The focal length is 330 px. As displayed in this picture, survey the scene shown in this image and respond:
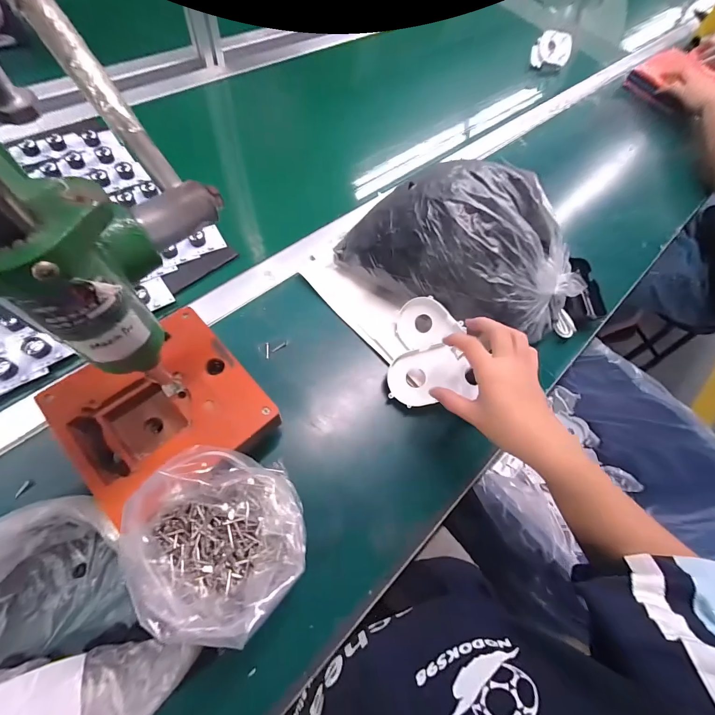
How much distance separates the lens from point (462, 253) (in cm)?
36.6

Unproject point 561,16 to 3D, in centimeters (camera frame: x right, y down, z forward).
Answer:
(74.3, -124.5, 119.5)

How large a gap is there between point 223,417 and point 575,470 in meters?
0.310

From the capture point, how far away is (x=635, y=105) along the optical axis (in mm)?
785

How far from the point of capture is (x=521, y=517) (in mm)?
518

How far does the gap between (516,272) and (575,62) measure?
1.562 m

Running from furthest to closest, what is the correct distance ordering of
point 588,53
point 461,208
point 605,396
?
point 588,53
point 605,396
point 461,208

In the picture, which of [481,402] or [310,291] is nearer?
[481,402]

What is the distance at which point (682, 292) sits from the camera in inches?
31.38

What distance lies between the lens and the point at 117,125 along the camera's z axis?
0.596 ft

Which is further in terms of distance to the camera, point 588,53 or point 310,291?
point 588,53

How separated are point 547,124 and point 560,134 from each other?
0.074 meters

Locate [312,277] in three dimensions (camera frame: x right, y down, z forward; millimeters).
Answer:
(-61, -110, 451)

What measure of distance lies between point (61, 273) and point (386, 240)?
328mm

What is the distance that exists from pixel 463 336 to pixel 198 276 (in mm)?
351

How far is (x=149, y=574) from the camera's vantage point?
8.07 inches

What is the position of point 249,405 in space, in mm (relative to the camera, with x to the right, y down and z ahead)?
(-100, 44, 303)

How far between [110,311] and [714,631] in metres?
0.398

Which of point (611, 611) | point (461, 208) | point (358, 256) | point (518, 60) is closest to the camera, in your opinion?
point (611, 611)

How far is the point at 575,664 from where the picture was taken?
182 mm

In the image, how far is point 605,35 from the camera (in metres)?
1.195

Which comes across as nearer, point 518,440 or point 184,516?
point 184,516

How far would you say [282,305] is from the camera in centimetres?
43.5
